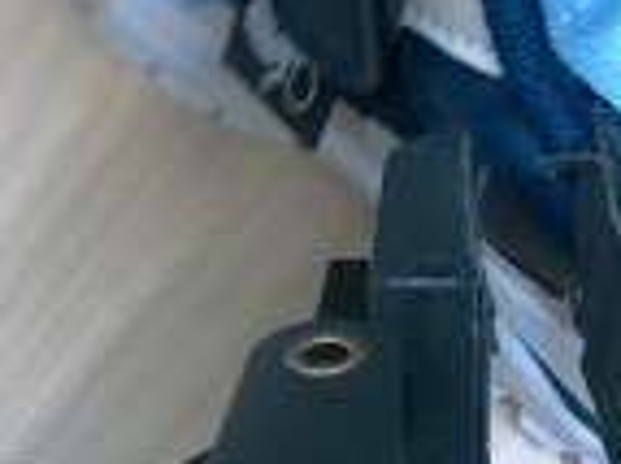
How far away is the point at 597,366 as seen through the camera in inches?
3.73

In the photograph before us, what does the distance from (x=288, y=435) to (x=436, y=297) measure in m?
0.019

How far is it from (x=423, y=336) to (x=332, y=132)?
8.9cm

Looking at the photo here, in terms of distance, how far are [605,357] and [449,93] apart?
0.040 meters

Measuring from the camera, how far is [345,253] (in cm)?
17.9

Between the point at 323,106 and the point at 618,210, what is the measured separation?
0.260 feet

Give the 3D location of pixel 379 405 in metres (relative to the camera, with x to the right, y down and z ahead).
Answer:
(0.005, 0.013, 0.071)

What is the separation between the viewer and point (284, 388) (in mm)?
74

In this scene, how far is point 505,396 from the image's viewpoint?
0.172m

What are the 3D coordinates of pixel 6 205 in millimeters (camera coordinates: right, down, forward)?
(-54, -5, 183)

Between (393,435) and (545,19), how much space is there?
2.24 inches

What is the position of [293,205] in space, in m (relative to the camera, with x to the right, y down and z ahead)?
(-0.002, -0.005, 0.181)

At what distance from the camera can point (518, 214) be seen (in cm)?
11.1

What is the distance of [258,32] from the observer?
163mm

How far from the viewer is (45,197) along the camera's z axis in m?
0.183

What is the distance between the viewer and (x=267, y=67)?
16.6cm

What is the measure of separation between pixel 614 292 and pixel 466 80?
0.034m

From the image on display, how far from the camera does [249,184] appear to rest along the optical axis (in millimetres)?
182
